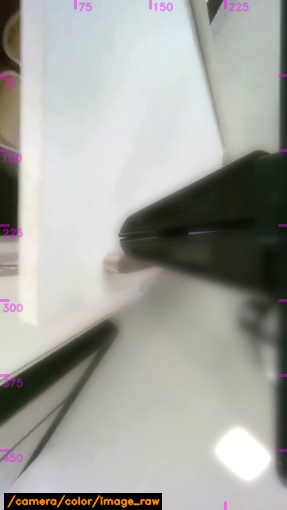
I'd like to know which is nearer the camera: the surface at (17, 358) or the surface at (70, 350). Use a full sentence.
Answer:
Looking at the surface at (17, 358) and the surface at (70, 350), the camera sits closer to the surface at (17, 358).
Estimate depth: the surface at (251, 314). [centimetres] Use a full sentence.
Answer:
Judging by eye, the surface at (251, 314) is 88.5 cm from the camera.
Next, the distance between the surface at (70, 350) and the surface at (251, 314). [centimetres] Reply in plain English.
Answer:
Straight-line distance, the surface at (70, 350) to the surface at (251, 314): 61.2 cm.
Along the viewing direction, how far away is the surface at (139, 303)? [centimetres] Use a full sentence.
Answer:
In camera coordinates, the surface at (139, 303) has a depth of 99.4 cm.
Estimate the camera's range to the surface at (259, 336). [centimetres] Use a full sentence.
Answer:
The depth of the surface at (259, 336) is 87.8 cm.
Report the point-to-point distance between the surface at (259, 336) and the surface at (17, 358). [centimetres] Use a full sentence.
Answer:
The surface at (259, 336) and the surface at (17, 358) sit about 74.9 cm from each other.
